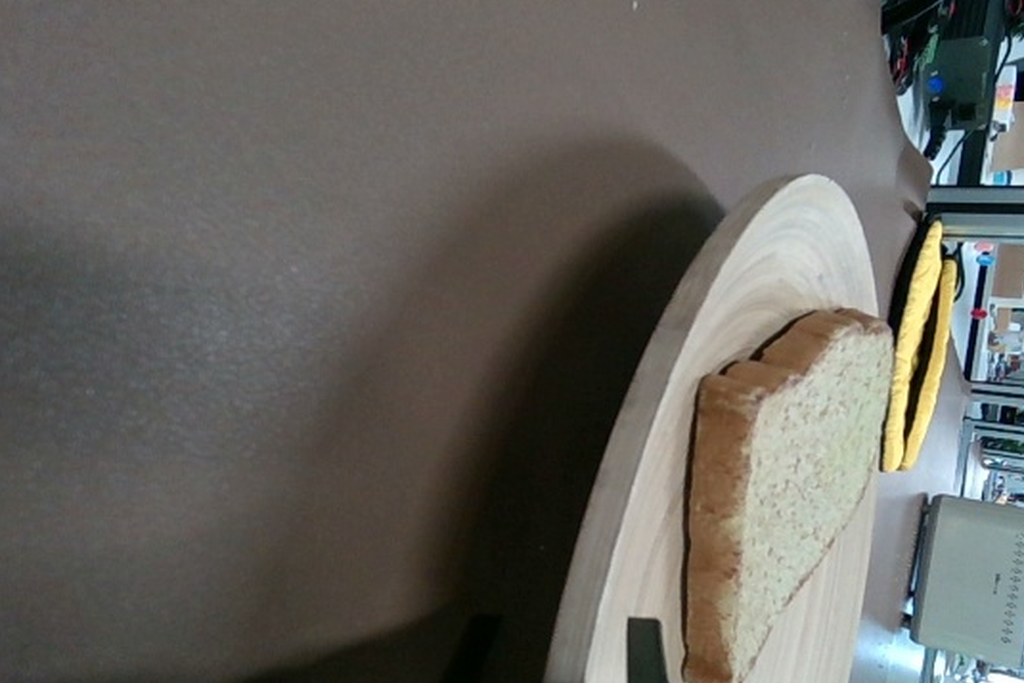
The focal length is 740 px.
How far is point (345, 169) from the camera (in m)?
0.13
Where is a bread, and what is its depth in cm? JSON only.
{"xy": [789, 419], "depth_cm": 24.3}
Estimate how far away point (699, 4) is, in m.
0.24
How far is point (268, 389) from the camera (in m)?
0.12
